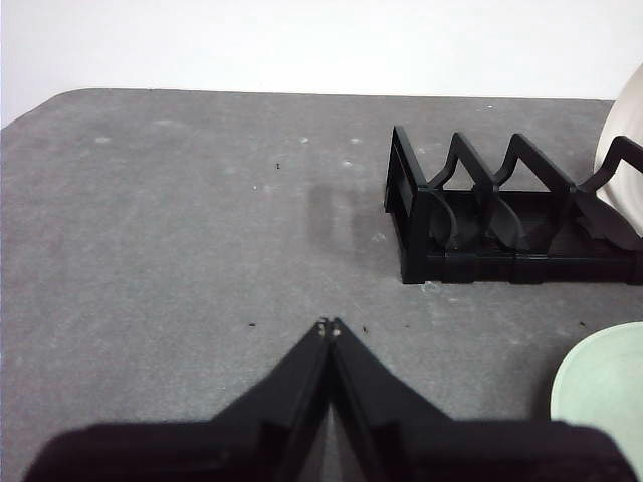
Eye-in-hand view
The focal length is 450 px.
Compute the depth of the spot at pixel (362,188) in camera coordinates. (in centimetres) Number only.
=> 46.2
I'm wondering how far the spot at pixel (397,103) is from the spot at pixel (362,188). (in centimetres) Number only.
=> 29.1
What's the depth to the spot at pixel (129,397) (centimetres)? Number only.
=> 25.0
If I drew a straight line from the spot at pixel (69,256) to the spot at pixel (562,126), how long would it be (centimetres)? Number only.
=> 61.5
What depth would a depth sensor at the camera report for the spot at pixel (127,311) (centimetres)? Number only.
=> 30.5
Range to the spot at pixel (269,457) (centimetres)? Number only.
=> 6.0
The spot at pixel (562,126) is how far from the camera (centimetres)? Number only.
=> 63.3
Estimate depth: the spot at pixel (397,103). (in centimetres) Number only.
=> 69.7
